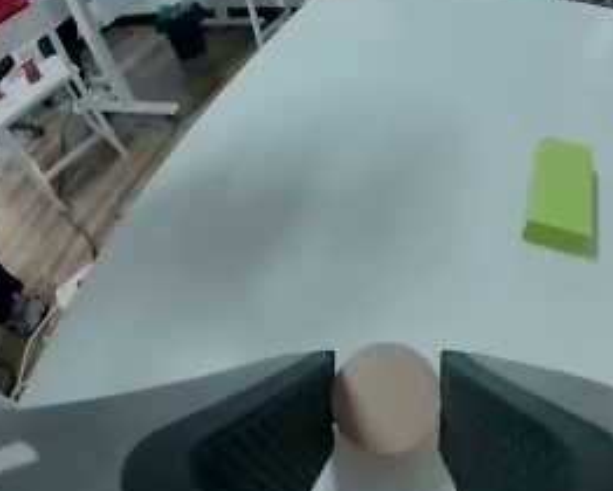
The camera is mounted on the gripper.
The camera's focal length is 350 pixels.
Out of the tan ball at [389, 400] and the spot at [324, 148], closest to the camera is the tan ball at [389, 400].
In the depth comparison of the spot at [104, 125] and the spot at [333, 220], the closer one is the spot at [333, 220].
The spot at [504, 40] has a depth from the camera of 23 cm.
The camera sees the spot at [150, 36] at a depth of 226 cm.
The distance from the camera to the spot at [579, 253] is 13 cm.
